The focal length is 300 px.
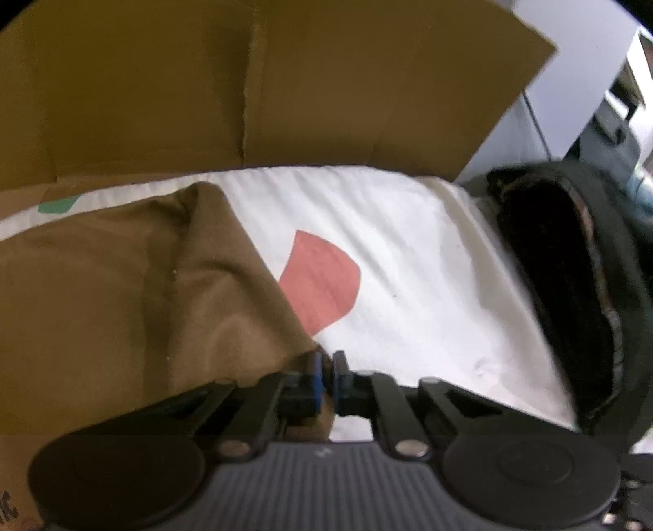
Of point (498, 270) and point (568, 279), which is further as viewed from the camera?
point (498, 270)

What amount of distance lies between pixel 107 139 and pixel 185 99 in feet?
0.261

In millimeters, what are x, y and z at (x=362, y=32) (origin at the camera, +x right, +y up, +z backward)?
(29, 180, -156)

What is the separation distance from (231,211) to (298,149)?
0.113 meters

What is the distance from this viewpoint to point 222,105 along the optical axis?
202mm

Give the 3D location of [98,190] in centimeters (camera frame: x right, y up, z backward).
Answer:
(-17.1, 7.3, -17.7)

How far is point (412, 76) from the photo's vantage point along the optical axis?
0.187m

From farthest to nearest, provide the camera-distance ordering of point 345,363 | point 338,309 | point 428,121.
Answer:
point 428,121 > point 338,309 > point 345,363

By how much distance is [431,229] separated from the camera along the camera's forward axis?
0.233 m

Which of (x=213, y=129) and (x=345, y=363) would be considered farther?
(x=213, y=129)

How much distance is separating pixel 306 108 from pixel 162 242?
0.499 feet

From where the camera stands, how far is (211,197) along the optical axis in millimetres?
172

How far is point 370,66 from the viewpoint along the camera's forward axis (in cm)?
18.2

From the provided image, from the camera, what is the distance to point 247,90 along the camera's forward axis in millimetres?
192

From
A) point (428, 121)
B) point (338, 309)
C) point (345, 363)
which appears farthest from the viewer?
point (428, 121)

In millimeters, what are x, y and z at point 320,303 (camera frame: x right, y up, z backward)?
(0, -9, -173)

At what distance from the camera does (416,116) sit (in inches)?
8.51

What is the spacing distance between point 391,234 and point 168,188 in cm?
16.9

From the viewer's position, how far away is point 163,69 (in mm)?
158

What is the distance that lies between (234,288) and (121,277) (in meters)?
0.071

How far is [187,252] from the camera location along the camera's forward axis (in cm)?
15.4

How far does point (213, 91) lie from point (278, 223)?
124mm

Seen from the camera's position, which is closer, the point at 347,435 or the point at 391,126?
the point at 347,435
